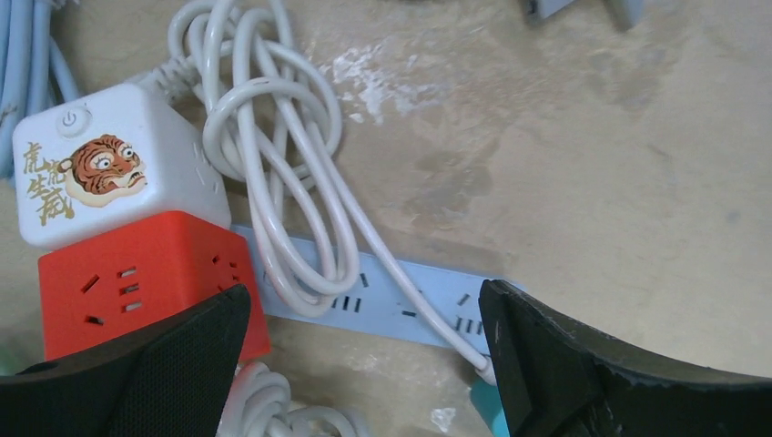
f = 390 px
If the gripper sweeps from the far right of the camera view to the far left, does it pass the red cube plug before or after passing its current position? after
To put the red cube plug dead centre, is aiming the camera a bit more to the right the correct fix? no
From the camera's perspective, if the gripper moves sideways to knock the white cube at pixel (114, 167) aside, is the gripper side farthest from the white cube at pixel (114, 167) its right or left? right
